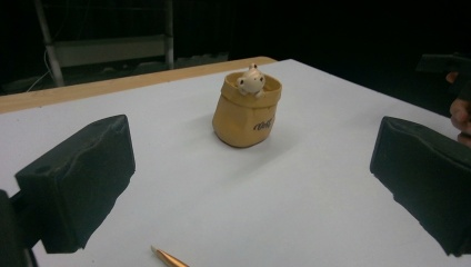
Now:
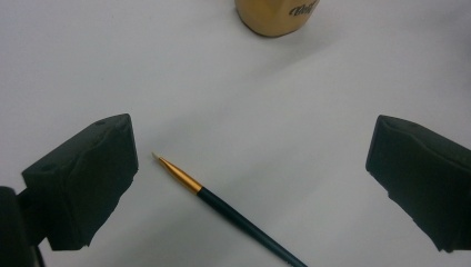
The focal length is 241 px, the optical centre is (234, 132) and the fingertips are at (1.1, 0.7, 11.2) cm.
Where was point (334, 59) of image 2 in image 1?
[297, 158]
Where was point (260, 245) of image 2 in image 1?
out of view
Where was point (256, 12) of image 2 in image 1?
[229, 131]
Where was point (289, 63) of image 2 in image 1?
[261, 165]
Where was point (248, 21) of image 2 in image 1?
[224, 138]
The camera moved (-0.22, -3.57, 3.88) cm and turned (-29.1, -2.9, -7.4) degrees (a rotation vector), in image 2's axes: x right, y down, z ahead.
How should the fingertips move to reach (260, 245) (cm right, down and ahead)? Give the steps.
Match in image 1: out of view, so can't triangulate
Depth ≈ 15.6 cm
Right of the camera = (x − centre x) × depth ÷ focal length = (260 − 234) × 15.6 ÷ 241 = 1.7 cm
Down from the camera = (y − centre y) × depth ÷ focal length = (245 − 132) × 15.6 ÷ 241 = 7.3 cm
Offset = (right, down, depth) − fingertips = (1.7, 7.3, 15.6) − (1.1, 0.7, 11.2) = (0.6, 6.6, 4.4) cm
If I closed now, would that point be between the fingertips? no
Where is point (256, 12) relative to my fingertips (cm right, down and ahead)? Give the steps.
Match in image 1: (229, 131)
Lens distortion: small
Without the rotation = (229, 131) rotated by (29.1, 2.9, 7.4) degrees = (251, -3)
Shift in y = -3 − 12 = -15 px
Pixels from centre = -3 − 132 = -135 px
Depth = (focal length × move down − pixels from centre × move ahead) ÷ shift = (241 × (-3.57) − (-135) × 3.88) ÷ (-15) = (-860.37 − (-523.8)) ÷ (-15) = -336.57 ÷ (-15) = 22.4 cm
Right of the camera = (x − centre x) × depth ÷ focal length = (256 − 234) × 22.4 ÷ 241 = 2.0 cm
Down from the camera = (y − centre y) × depth ÷ focal length = (12 − 132) × 22.4 ÷ 241 = -11.2 cm
Offset = (right, down, depth) − fingertips = (2.0, -11.2, 22.4) − (1.1, 0.7, 11.2) = (0.9, -11.9, 11.2) cm
If I closed now, would that point be between the fingertips? no
